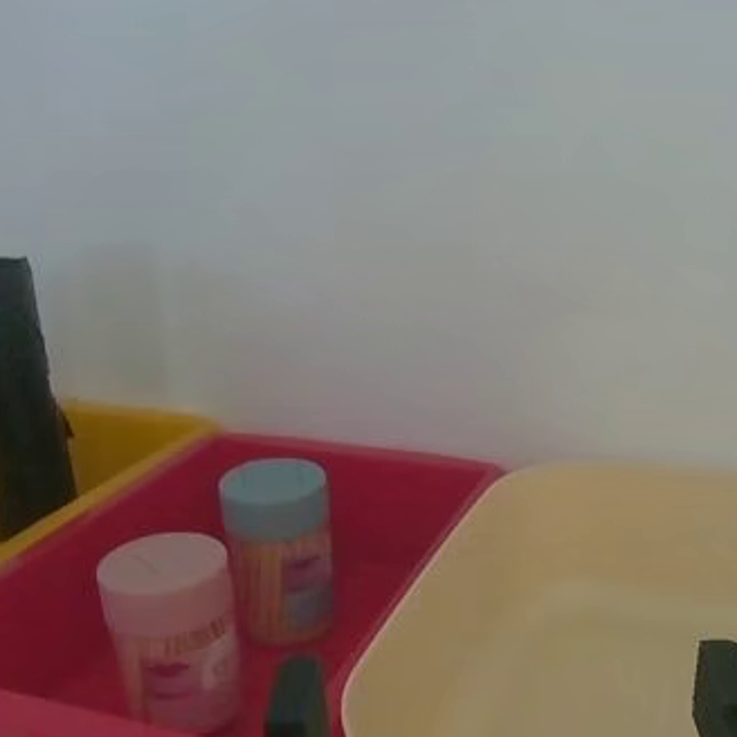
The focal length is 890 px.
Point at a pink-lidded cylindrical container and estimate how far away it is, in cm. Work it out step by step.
Location: (165, 583)
Opposite edges: (115, 645), (235, 625)
Span in pixels = sqrt((235 - 115)^2 + (645 - 625)^2) = 122 px
Real span: about 4.4 cm
Depth = focal length * real span / span in pixels = 890 * 4.4 / 122 = 32.1 cm
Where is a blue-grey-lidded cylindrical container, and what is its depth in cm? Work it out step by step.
Location: (275, 497)
Opposite edges: (269, 458), (295, 641)
Span in pixels = sqrt((295 - 269)^2 + (641 - 458)^2) = 185 px
Real span: about 8.8 cm
Depth = focal length * real span / span in pixels = 890 * 8.8 / 185 = 42.3 cm
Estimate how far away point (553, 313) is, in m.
0.440
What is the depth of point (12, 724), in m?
0.279
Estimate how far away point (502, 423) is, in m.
0.470
